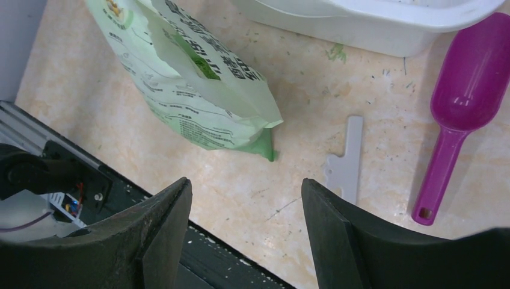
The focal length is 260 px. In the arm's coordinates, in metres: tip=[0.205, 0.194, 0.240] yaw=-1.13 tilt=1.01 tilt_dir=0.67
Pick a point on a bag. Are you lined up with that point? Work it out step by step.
Bag: at (207, 96)
Spot straight below the gripper: (306, 177)
Offset right in the image ≈ -0.036 m
Offset up in the image ≈ 0.057 m
Image right, in the arm's axes = (cos(yaw), sin(yaw)) = (cos(-1.13), sin(-1.13)) = (0.427, -0.904)
Image up, in the arm's axes = (-sin(yaw), cos(yaw)) = (0.904, 0.427)
Move = offset right × image right + offset up × image up = -0.036 × (0.427, -0.904) + 0.057 × (0.904, 0.427) = (0.036, 0.057) m
Goal = tip + move = (0.205, 0.194) + (0.036, 0.057) = (0.241, 0.251) m
Length of the move = √(0.036² + 0.057²) = 0.067 m
Lined up (within 0.02 m)? 0.067 ≥ 0.02, so no
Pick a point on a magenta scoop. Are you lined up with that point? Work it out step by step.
Magenta scoop: at (471, 84)
Spot straight below the gripper: (306, 177)
Offset right in the image ≈ 0.185 m
Offset up in the image ≈ 0.101 m
Image right, in the arm's axes = (cos(yaw), sin(yaw)) = (cos(-1.13), sin(-1.13)) = (0.427, -0.904)
Image up, in the arm's axes = (-sin(yaw), cos(yaw)) = (0.904, 0.427)
Move = offset right × image right + offset up × image up = 0.185 × (0.427, -0.904) + 0.101 × (0.904, 0.427) = (0.170, -0.124) m
Goal = tip + move = (0.205, 0.194) + (0.170, -0.124) = (0.375, 0.070) m
Length of the move = √(0.170² + (-0.124)²) = 0.210 m
Lined up (within 0.02 m)? 0.210 ≥ 0.02, so no
